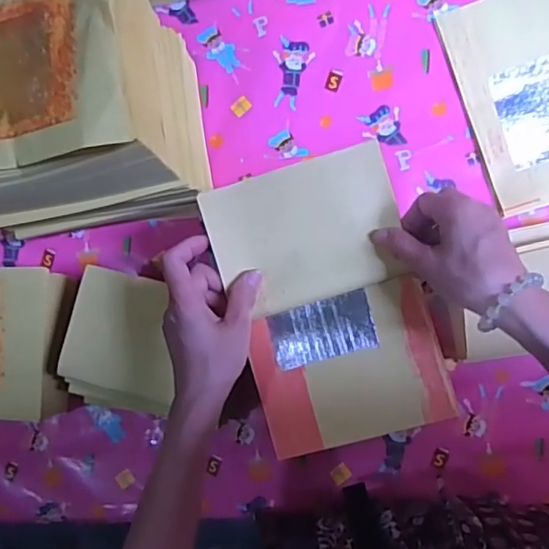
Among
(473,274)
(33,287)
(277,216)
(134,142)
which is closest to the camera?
(473,274)

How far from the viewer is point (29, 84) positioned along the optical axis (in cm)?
44.9

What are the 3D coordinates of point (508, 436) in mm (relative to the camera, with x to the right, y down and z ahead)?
(245, 170, 592)

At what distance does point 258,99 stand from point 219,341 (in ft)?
1.072

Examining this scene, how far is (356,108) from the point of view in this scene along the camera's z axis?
2.082ft

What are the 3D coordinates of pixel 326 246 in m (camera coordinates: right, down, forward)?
(0.044, -0.023, 0.481)

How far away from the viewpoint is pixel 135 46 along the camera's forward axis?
0.463m

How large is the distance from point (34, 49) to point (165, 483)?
35.3 cm

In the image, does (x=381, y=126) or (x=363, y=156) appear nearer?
(x=363, y=156)

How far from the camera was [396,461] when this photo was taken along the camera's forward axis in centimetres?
60.8

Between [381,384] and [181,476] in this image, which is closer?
[181,476]

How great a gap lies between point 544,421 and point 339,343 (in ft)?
0.863

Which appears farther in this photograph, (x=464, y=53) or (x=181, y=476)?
(x=464, y=53)

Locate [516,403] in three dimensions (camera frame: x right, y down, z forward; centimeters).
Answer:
(25.1, 13.4, 58.9)

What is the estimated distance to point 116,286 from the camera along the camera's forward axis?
556mm

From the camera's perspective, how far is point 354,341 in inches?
18.69

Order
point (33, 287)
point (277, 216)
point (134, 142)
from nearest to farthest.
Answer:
1. point (134, 142)
2. point (277, 216)
3. point (33, 287)

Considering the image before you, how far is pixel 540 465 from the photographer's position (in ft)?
1.930

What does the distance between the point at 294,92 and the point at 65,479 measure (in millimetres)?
521

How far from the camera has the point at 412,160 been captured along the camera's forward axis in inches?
24.52

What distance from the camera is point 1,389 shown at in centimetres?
58.8

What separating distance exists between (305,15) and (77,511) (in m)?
0.628

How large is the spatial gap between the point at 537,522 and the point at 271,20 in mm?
574
